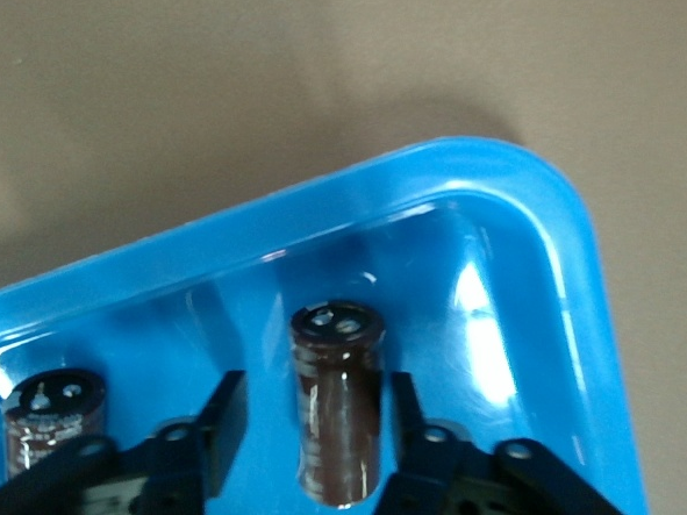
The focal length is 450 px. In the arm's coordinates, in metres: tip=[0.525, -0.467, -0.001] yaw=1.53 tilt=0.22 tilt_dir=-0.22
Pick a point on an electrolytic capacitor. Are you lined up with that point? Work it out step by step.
Electrolytic capacitor: pixel (336, 406)
Spot straight below the gripper: (317, 411)
Gap right in the image ≈ 0.009 m
Gap up in the image ≈ 0.021 m
Image right, in the arm's axes = (cos(yaw), sin(yaw)) = (cos(1.53), sin(1.53)) = (0.041, 0.999)
Image up, in the arm's axes = (-sin(yaw), cos(yaw)) = (-0.999, 0.041)
Move = gap right · image right + gap up · image up = 0.009 · (0.041, 0.999) + 0.021 · (-0.999, 0.041) = (-0.021, 0.010) m
Goal = tip + move = (0.525, -0.467) + (-0.021, 0.010) = (0.504, -0.457) m
Distance to move = √((-0.021)² + 0.010²) = 0.023 m
Lined up (within 0.02 m)? 0.023 ≥ 0.02, so no
